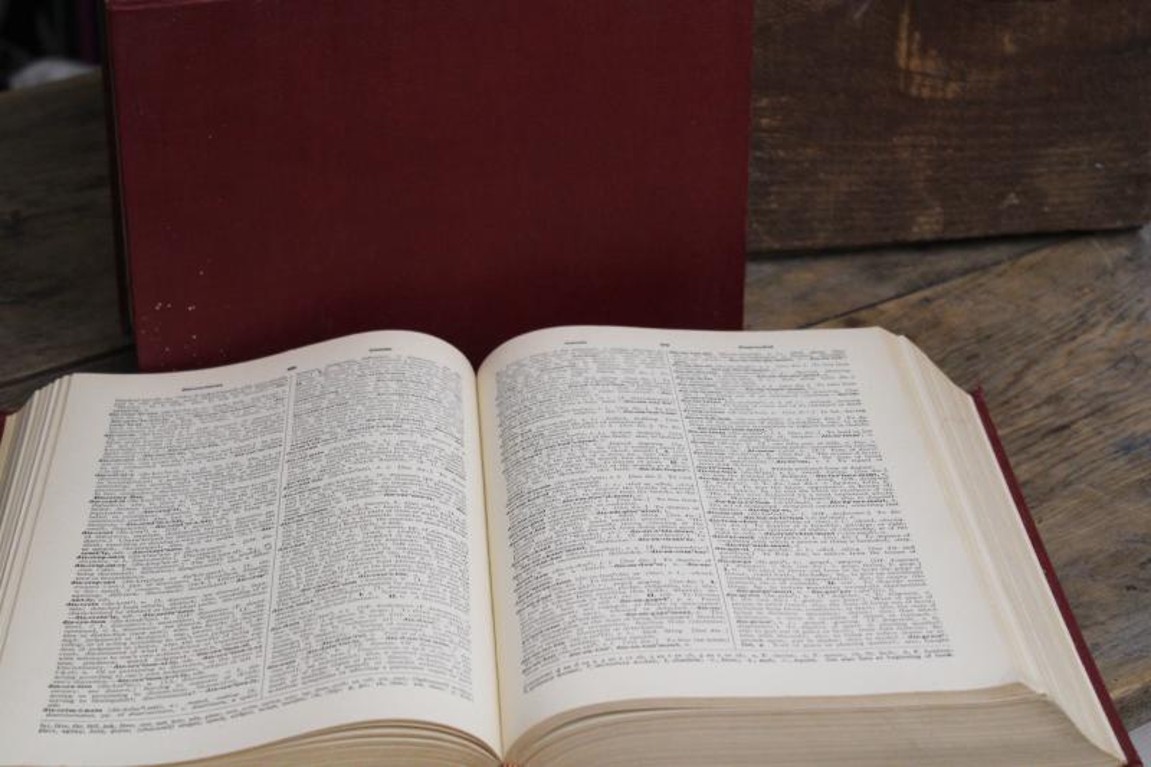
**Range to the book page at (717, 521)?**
~85.4 centimetres.

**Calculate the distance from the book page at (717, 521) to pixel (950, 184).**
~28.5 centimetres.

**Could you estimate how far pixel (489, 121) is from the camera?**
~93.8 centimetres.

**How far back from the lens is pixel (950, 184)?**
~107.3 centimetres.

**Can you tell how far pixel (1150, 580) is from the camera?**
~89.2 centimetres.

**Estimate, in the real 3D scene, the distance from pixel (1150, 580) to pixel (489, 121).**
~30.9 centimetres.

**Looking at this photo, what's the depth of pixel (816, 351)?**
~94.6 centimetres.

